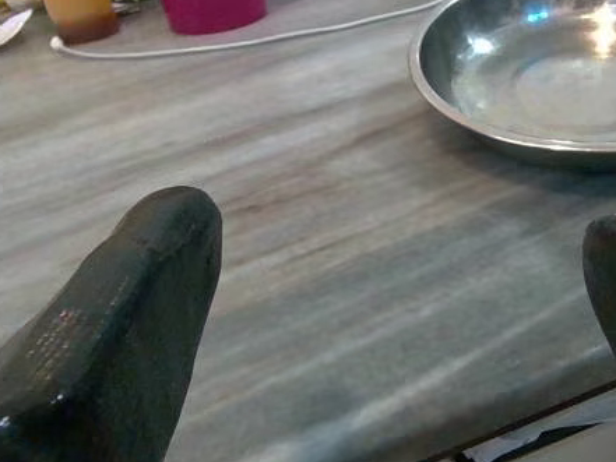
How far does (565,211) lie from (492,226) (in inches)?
1.08

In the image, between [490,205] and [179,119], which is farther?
[179,119]

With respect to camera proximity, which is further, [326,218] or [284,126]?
[284,126]

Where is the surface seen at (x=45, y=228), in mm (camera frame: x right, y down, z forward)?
(-108, -2, 245)

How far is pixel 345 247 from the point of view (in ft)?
0.65

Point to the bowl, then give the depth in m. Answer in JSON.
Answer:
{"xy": [604, 67], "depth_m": 0.265}

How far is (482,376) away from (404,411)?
23 millimetres

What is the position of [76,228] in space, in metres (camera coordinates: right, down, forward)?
(-0.094, -0.002, 0.241)

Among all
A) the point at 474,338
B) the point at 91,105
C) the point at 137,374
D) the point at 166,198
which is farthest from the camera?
the point at 91,105

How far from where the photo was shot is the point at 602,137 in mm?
224

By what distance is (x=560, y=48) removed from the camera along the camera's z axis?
277 mm

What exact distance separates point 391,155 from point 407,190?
2.9cm

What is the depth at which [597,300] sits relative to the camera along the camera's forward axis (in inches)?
3.78

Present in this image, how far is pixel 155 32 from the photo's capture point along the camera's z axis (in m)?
0.46

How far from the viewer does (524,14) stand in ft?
0.92

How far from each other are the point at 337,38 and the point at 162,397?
0.35m

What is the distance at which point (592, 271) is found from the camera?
9.6cm

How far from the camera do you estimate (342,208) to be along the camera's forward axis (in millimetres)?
219
